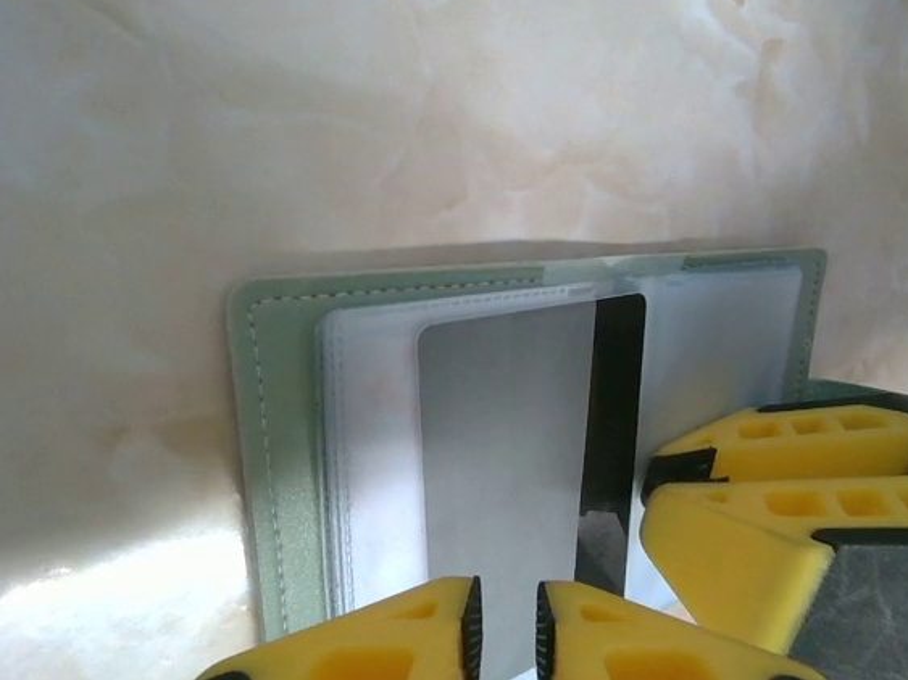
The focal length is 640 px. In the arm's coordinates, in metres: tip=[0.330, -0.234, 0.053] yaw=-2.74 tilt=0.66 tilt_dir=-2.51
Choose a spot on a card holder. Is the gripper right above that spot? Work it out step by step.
Card holder: at (284, 469)
Where the gripper would land: (392, 506)
Error right in the image ≈ -0.019 m
Error up in the image ≈ 0.012 m
Image right, in the arm's axes = (cos(yaw), sin(yaw)) = (cos(-2.74), sin(-2.74)) = (-0.920, -0.391)
Image up, in the arm's axes = (-sin(yaw), cos(yaw)) = (0.391, -0.920)
Move = error right × image right + error up × image up = -0.019 × (-0.920, -0.391) + 0.012 × (0.391, -0.920) = (0.022, -0.004) m
Goal = tip + move = (0.330, -0.234) + (0.022, -0.004) = (0.352, -0.238) m
Length of the move = √(0.022² + (-0.004)²) = 0.022 m
Lined up (within 0.02 m)? 0.022 ≥ 0.02, so no
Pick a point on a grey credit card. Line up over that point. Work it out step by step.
Grey credit card: at (502, 453)
Where the gripper would land: (392, 506)
Error right in the image ≈ 0.025 m
Error up in the image ≈ 0.005 m
Image right, in the arm's axes = (cos(yaw), sin(yaw)) = (cos(-2.74), sin(-2.74)) = (-0.920, -0.391)
Image up, in the arm's axes = (-sin(yaw), cos(yaw)) = (0.391, -0.920)
Move = error right × image right + error up × image up = 0.025 × (-0.920, -0.391) + 0.005 × (0.391, -0.920) = (-0.021, -0.014) m
Goal = tip + move = (0.330, -0.234) + (-0.021, -0.014) = (0.309, -0.248) m
Length of the move = √((-0.021)² + (-0.014)²) = 0.025 m
Lined up before moving (within 0.02 m)? 0.025 ≥ 0.02, so no
